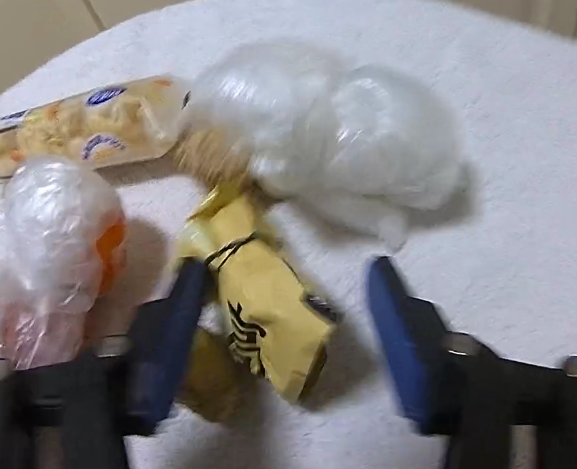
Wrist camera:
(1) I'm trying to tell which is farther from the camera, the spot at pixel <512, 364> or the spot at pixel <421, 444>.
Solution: The spot at pixel <421, 444>
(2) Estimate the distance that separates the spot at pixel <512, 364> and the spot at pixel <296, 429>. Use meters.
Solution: 0.061m
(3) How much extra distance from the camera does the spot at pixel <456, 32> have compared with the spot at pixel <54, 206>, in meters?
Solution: 0.047m
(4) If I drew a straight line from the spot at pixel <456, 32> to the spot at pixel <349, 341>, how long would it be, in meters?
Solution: 0.143m
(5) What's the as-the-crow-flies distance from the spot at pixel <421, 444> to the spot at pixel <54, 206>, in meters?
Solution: 0.126m
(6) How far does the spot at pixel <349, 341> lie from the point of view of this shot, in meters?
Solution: 0.115m
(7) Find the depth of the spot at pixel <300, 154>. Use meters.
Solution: 0.113m
